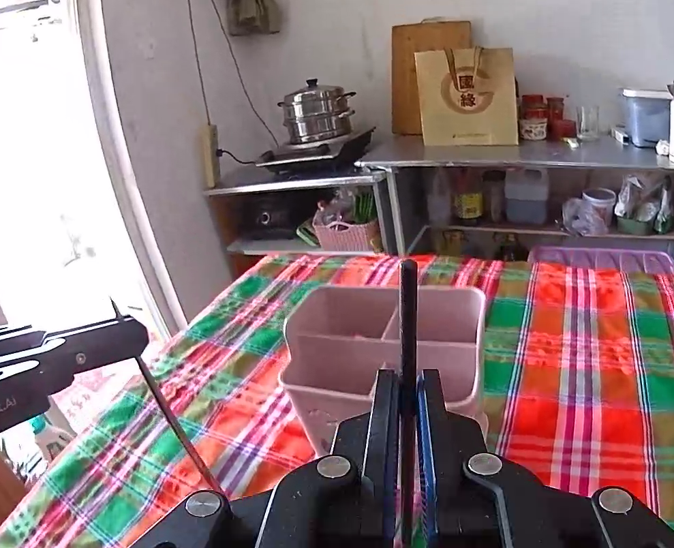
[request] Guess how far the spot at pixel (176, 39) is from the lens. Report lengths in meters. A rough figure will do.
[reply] Looks like 1.30 meters.
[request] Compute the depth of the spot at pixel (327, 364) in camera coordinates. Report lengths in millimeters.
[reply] It's about 338 millimeters away.
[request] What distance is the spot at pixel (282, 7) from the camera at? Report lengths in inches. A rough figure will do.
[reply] 61 inches, roughly.
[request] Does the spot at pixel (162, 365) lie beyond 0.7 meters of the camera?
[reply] nope
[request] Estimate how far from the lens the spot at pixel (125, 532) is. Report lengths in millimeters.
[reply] 311 millimeters from the camera.
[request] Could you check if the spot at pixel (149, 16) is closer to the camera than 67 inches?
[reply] yep
